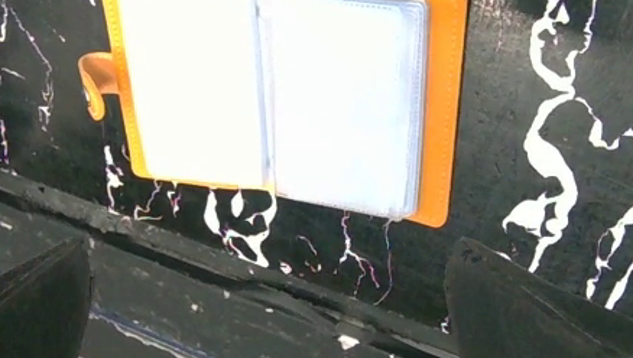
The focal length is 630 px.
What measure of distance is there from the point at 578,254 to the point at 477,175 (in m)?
0.052

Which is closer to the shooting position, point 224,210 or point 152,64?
point 152,64

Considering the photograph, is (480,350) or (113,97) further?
(113,97)

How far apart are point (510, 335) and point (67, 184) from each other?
314mm

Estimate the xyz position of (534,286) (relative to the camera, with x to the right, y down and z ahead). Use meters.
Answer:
(0.037, 0.019, 0.111)

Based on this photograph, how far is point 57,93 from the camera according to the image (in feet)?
1.083

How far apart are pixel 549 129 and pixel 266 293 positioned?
0.589 feet

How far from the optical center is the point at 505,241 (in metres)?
0.274

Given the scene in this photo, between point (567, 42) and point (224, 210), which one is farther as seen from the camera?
point (224, 210)

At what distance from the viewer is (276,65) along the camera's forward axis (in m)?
0.257

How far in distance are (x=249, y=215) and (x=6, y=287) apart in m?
0.220

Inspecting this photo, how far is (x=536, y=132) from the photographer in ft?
0.804

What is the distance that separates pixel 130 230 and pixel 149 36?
0.137 meters

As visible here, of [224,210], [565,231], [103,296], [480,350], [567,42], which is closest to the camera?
[480,350]

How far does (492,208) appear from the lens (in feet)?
0.881

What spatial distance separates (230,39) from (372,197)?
3.54 inches

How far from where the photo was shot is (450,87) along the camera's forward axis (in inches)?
9.55

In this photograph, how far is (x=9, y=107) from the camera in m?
0.350

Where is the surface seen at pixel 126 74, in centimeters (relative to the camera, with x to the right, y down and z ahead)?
(-8.9, -4.9, 28.8)

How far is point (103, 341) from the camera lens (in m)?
0.429

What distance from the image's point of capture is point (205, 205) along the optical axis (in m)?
0.329

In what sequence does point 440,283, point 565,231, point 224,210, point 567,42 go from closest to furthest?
point 567,42, point 565,231, point 440,283, point 224,210

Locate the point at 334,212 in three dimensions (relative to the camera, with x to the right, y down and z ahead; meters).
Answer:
(0.008, 0.016, 0.300)
